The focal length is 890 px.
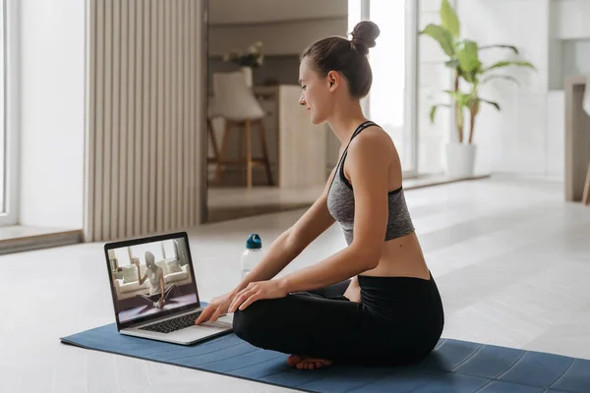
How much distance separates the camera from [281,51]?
228 inches

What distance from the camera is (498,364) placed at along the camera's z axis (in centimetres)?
220

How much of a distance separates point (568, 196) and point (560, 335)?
4.42 m

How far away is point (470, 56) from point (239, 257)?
235 inches

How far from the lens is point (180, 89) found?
5012 mm

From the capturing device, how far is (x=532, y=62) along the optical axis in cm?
979

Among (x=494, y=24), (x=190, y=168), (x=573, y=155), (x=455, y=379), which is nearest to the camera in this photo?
(x=455, y=379)

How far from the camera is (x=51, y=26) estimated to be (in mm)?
4438

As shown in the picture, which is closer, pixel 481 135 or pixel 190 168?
pixel 190 168

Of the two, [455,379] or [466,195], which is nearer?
[455,379]

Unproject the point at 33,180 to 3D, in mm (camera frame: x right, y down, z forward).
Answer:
(-1337, -83, 4535)

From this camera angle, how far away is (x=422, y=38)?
9.83 meters

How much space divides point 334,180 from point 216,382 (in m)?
0.55

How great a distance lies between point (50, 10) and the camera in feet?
14.5

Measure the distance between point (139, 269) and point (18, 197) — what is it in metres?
2.37

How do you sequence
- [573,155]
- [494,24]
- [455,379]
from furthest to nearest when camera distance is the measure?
[494,24], [573,155], [455,379]

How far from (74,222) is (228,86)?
140 centimetres

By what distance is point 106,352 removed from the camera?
2.31 metres

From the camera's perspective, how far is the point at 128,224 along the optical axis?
4.68 meters

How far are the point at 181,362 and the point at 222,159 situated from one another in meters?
3.23

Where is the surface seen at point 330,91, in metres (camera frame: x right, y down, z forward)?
(0.08, -0.24, 2.07)

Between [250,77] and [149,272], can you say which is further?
[250,77]

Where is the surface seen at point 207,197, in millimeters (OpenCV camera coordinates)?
(-523, 9, 5320)
